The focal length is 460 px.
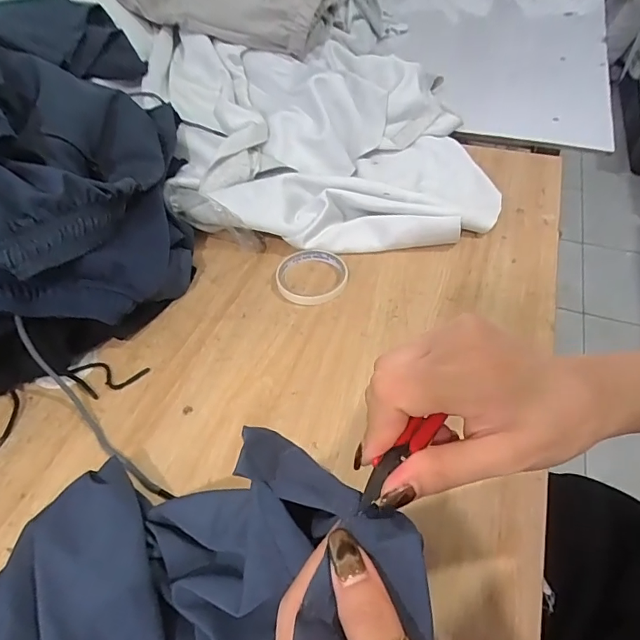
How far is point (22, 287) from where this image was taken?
1.416 feet

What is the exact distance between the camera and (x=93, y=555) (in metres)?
0.337

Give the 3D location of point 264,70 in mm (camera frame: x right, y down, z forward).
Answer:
(-88, -397, 743)

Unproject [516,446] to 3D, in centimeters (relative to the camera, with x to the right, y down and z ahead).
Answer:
(8.2, 5.2, 19.3)

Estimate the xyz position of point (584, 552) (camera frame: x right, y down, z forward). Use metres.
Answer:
(0.219, 0.192, 0.383)

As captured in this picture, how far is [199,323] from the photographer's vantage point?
543 mm

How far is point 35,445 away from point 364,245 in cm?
43.4

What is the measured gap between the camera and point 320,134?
72.2 centimetres

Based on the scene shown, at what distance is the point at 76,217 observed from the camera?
17.46 inches

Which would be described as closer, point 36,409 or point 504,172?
point 36,409

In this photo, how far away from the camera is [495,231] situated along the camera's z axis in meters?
0.628

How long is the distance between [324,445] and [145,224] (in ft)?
1.100

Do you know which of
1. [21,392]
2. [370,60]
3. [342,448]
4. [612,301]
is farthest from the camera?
[612,301]

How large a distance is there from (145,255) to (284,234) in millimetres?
174

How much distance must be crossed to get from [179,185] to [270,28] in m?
0.329

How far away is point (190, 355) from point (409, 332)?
0.245 meters

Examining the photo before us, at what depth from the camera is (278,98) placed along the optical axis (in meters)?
0.742

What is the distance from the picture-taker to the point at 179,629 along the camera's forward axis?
318 mm

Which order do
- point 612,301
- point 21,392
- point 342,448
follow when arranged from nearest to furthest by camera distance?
point 342,448, point 21,392, point 612,301

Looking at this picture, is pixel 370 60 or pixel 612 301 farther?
pixel 612 301

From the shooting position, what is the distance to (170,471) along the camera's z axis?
16.50 inches

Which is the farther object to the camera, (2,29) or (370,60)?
(370,60)

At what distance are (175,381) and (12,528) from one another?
0.605ft
